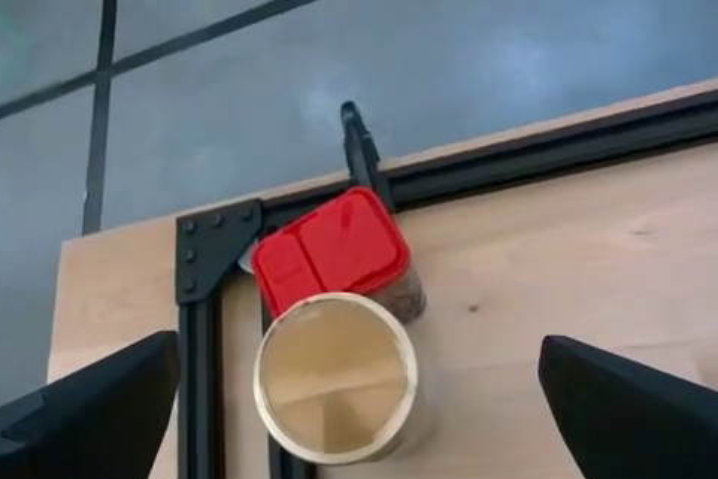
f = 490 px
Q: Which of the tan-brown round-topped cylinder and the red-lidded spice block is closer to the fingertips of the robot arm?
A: tan-brown round-topped cylinder
